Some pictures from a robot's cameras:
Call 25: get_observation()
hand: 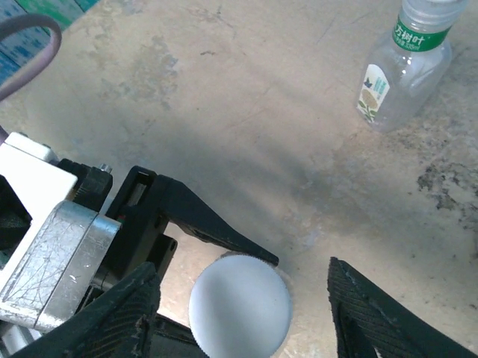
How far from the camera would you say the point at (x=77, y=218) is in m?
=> 0.102 meters
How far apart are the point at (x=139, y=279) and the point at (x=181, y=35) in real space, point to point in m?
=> 0.449 meters
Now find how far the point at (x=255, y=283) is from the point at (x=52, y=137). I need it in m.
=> 0.431 meters
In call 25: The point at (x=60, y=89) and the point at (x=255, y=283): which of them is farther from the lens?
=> the point at (x=60, y=89)
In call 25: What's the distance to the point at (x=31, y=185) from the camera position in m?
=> 0.106 meters
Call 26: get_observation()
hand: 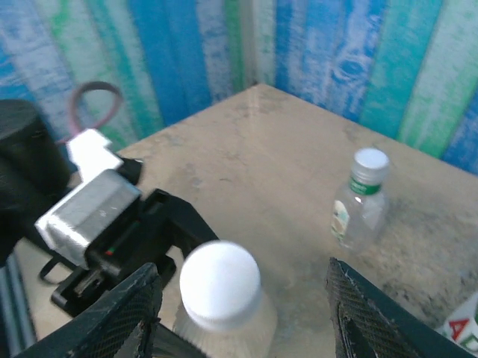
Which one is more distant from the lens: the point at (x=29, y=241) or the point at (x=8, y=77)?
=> the point at (x=8, y=77)
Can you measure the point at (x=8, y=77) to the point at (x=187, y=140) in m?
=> 0.358 meters
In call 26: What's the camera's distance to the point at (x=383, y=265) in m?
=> 0.418 meters
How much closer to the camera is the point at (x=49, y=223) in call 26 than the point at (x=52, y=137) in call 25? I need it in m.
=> 0.295 meters
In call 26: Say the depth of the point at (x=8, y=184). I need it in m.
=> 0.186 meters
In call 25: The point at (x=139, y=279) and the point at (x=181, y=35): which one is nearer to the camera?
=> the point at (x=139, y=279)
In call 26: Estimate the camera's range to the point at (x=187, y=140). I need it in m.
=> 0.690 meters
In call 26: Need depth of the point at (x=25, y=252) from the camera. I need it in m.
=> 0.497 meters
